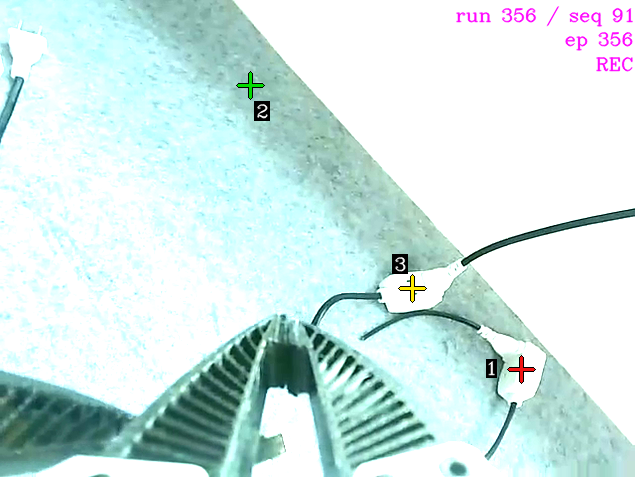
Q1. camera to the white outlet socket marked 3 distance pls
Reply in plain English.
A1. Roughly 13.6 inches.

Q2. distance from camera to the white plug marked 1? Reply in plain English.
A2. Close to 14.1 inches.

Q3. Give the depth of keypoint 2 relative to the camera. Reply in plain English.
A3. 15.7 inches.

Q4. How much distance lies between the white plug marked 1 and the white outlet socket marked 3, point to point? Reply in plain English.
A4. The distance is about 4.3 inches.

